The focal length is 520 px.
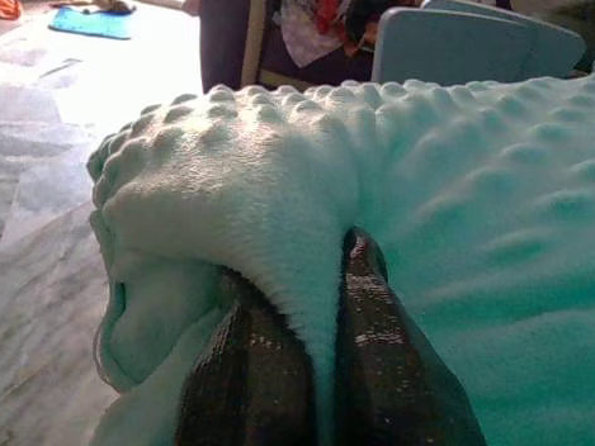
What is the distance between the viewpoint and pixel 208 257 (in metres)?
0.083

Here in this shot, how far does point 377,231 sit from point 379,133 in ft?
0.118

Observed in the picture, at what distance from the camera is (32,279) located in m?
1.139

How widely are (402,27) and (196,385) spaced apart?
1.061 m

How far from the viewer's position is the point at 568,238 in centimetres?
11.1

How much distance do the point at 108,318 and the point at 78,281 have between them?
1.141 metres

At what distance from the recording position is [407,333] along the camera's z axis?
0.067 meters

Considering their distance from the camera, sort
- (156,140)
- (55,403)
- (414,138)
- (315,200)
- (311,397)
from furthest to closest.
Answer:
(55,403) → (414,138) → (156,140) → (315,200) → (311,397)

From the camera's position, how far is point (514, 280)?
4.11 inches

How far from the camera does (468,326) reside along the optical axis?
9.9cm

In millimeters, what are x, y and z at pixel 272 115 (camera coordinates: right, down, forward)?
(-7, -27, 130)

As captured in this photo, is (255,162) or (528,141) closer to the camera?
(255,162)

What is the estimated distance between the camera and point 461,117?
0.154 metres

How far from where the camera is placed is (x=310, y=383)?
0.212 ft

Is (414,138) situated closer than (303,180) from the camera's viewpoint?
No

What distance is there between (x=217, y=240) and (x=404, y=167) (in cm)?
6.6

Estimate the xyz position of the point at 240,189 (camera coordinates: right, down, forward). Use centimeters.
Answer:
(-0.9, -0.5, 8.1)

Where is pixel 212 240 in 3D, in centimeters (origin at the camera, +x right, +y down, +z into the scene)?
(-1.3, 0.3, 8.0)

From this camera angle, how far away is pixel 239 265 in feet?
0.244

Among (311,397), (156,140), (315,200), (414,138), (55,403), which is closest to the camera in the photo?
(311,397)
